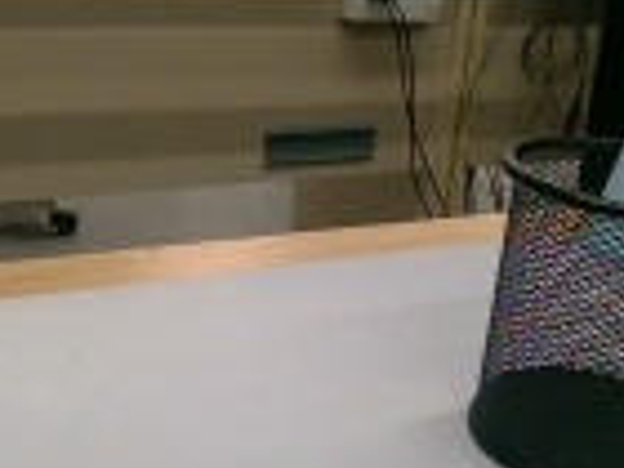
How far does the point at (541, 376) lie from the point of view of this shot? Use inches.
12.0 in
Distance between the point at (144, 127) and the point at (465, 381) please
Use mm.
1208 mm
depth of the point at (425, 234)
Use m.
0.605 m
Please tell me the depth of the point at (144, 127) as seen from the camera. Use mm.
1522 mm
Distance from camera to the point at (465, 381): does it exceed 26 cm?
yep
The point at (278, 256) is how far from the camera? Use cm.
54.3 cm
